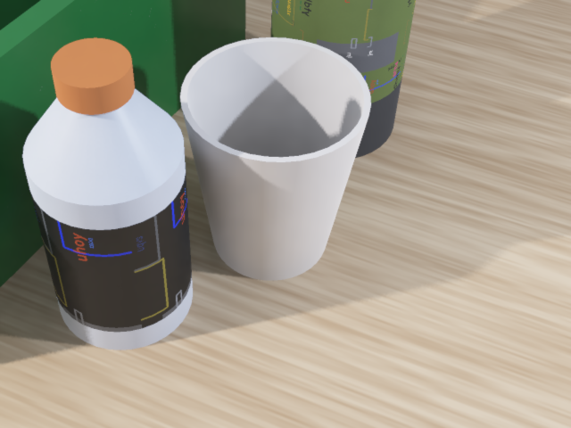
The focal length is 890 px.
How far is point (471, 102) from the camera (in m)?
0.553
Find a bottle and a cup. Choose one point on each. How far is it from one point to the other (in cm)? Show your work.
Bottle: pixel (111, 201), depth ~ 34.7 cm
Cup: pixel (273, 119), depth ~ 45.6 cm
Gap in the image plane ~ 7.5 cm
Depth gap = 45.6 - 34.7 = 10.9 cm
Total distance = sqrt(gap in the image plane**2 + depth gap**2) = sqrt(7.5**2 + 10.9**2) = 13.2 cm
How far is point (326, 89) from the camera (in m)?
0.434
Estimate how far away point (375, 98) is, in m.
0.486
